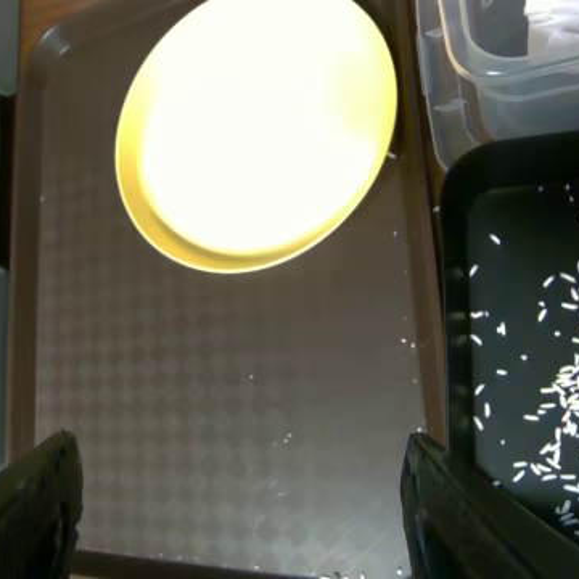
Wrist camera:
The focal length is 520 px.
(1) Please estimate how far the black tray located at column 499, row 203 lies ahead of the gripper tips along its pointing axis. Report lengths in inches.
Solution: 7.4 in
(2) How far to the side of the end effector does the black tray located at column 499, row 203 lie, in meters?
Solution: right: 0.133 m
